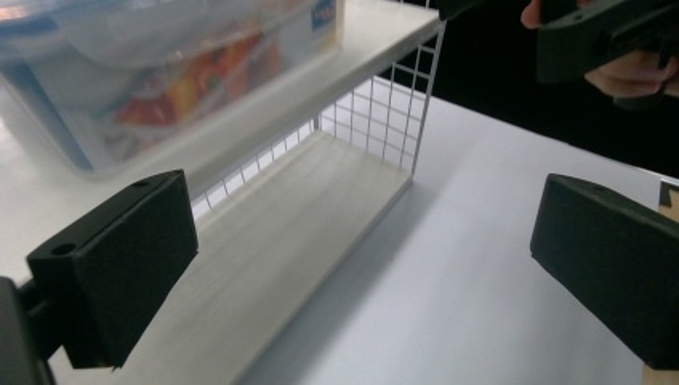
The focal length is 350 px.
What's the depth to the container at (160, 72)?
A: 41 cm
B: 14 cm
C: 20 cm
D: 29 cm
Answer:
B
Is the spot at pixel (285, 284) nearer to the point the photo was taken from than the spot at pixel (391, 156)?
A: No
B: Yes
Answer:
B
Work out how much farther the spot at pixel (530, 308) lies from the camera than the spot at pixel (192, 45) does.
A: 18 cm
B: 30 cm
Answer:
A
How far is the spot at pixel (192, 45) from the spot at pixel (530, 308)?
A: 16 cm
B: 34 cm
C: 24 cm
Answer:
B
What distance is the spot at pixel (394, 345) from the camera at?
A: 30 cm
B: 55 cm
Answer:
A
